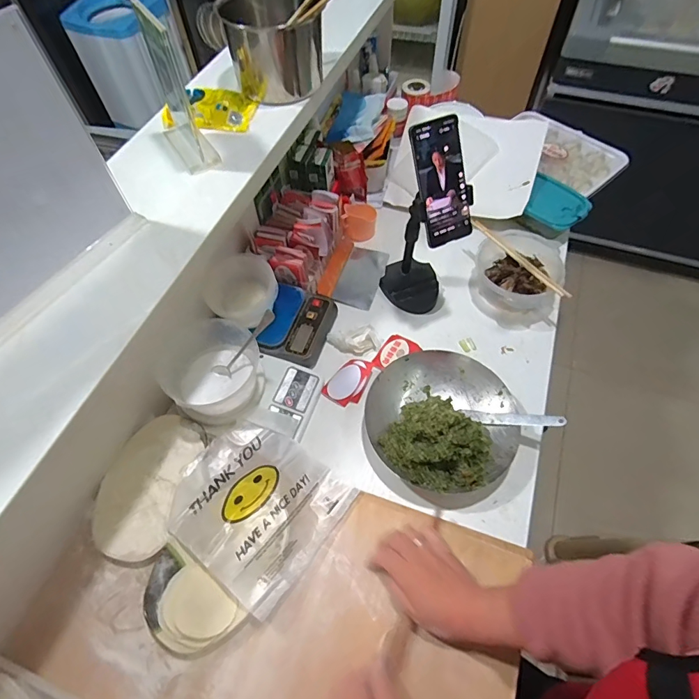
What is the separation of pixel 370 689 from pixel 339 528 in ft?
0.574

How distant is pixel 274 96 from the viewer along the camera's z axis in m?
0.633

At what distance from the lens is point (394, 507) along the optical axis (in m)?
0.574

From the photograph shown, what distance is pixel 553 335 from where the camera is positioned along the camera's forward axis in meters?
0.755

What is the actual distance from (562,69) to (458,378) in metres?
1.234

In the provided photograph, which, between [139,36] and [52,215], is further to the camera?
[139,36]

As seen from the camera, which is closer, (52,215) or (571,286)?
(52,215)

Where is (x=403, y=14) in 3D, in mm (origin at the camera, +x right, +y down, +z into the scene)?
(226, -1396, 1761)

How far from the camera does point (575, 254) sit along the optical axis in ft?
6.292

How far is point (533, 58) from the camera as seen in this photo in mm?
1637

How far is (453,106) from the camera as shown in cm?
95.1

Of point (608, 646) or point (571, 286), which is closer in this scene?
point (608, 646)

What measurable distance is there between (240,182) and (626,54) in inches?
54.39

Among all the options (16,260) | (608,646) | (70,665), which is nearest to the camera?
(608,646)

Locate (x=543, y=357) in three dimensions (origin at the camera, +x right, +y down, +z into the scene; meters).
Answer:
(0.333, 0.014, 0.726)

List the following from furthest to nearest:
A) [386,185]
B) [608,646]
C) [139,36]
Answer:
[139,36] → [386,185] → [608,646]

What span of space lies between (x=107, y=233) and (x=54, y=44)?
2220 millimetres

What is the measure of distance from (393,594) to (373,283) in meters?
0.529

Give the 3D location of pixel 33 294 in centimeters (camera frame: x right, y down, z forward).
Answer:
(-34.6, -6.0, 44.8)

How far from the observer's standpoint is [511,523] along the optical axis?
582mm

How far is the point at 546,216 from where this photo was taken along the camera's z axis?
2.797ft

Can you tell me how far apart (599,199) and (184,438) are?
232.0 cm

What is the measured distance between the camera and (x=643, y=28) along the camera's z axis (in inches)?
64.44
